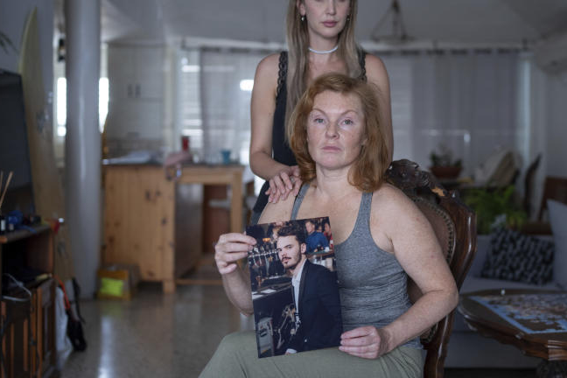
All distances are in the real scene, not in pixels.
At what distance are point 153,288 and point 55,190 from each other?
4.85 ft

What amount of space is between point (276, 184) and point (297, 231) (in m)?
0.30

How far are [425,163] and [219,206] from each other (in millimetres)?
3012

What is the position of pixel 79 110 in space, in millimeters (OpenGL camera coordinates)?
(-1427, 550, -4656)

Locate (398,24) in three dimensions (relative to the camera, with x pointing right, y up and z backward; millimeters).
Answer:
(1316, 1887, -7352)

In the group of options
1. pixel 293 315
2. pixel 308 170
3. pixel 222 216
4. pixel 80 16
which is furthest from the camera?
pixel 222 216

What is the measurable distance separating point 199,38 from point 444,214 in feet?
22.3

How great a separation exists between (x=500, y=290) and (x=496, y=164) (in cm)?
448

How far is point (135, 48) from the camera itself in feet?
23.2

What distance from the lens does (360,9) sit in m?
7.22

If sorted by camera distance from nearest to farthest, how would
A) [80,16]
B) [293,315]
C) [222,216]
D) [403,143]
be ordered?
1. [293,315]
2. [80,16]
3. [222,216]
4. [403,143]

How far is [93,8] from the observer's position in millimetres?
4738

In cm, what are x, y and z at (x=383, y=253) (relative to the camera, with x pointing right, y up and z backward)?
(23, -14, -146)

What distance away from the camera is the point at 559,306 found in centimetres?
234

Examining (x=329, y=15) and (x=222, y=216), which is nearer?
(x=329, y=15)

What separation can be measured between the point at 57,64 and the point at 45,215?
369cm

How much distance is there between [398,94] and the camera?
27.1 feet

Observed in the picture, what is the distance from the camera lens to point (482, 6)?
7046mm

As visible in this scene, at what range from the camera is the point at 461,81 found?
26.4ft

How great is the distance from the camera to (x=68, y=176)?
471 cm

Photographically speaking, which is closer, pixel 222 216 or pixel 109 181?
pixel 109 181

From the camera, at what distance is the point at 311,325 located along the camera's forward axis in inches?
53.1
